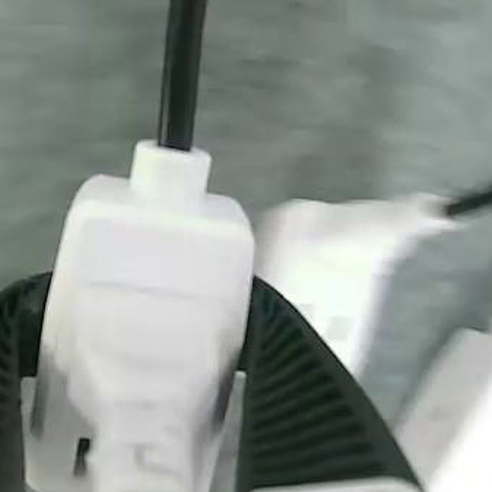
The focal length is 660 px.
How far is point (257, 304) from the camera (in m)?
0.121
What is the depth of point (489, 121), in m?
0.206
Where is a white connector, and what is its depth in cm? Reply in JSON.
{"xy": [142, 337], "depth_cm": 10.9}
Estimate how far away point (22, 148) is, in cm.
18.9
